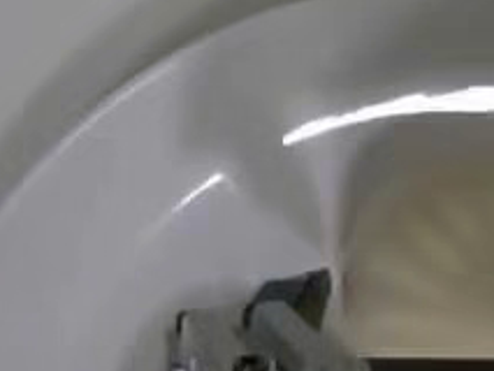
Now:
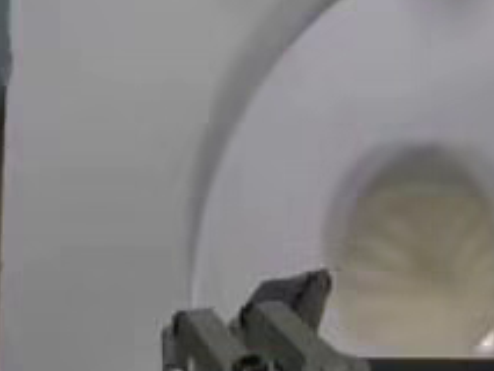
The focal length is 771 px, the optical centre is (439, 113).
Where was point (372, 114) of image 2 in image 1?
[191, 243]
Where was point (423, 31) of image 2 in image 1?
[273, 122]
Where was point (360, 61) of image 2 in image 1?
[173, 166]
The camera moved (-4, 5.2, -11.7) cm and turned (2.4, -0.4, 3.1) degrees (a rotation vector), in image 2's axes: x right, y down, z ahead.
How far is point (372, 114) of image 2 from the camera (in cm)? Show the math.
In image 1: (191, 243)
Lens distortion: small
Without the rotation = (191, 243) rotated by (-2.4, 0.4, -3.1) degrees = (203, 289)
Shift in y = 289 - 114 = 175 px
Pixels from centre = 289 - 113 = 176 px
Depth = (focal length × move down - pixels from centre × move ahead) / shift = (771 × 5.2 - 176 × (-11.7)) / 175 = (4009.2 - (-2059.2)) / 175 = 6068.4 / 175 = 34.7 cm
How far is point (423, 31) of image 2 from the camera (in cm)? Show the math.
In image 1: (273, 122)
Lens distortion: small
Without the rotation = (273, 122) rotated by (-2.4, 0.4, -3.1) degrees = (280, 163)
Shift in x = 280 - 423 = -143 px
Pixels from centre = 280 - 439 = -159 px
Depth = (focal length × move right - pixels from centre × move ahead) / shift = (771 × (-4) - (-159) × (-11.7)) / (-143) = (-3084 - 1860.3) / (-143) = -4944.3 / (-143) = 34.6 cm
